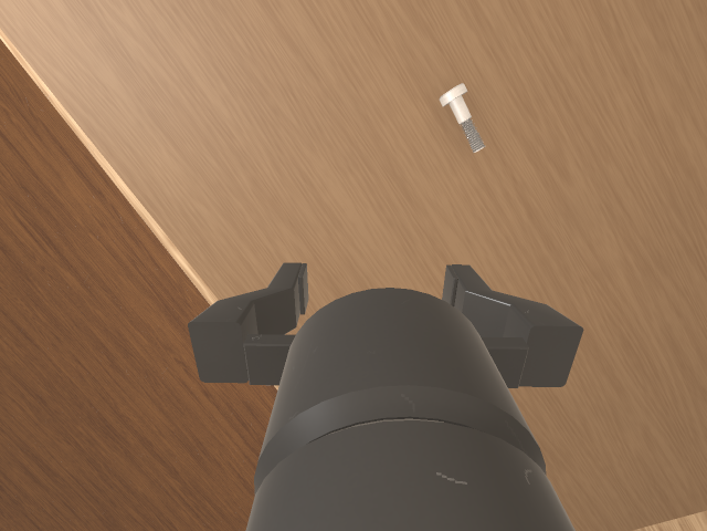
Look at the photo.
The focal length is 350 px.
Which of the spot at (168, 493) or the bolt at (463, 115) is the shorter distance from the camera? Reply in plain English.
Of the spot at (168, 493) and the bolt at (463, 115), the shallower in depth is the bolt at (463, 115).

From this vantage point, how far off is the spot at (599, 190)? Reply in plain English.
In this image, the depth of the spot at (599, 190) is roughly 21.1 cm.

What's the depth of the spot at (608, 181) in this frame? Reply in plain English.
The photo places the spot at (608, 181) at a depth of 20.9 cm.

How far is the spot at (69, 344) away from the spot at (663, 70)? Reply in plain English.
The spot at (69, 344) and the spot at (663, 70) are 156.6 cm apart.

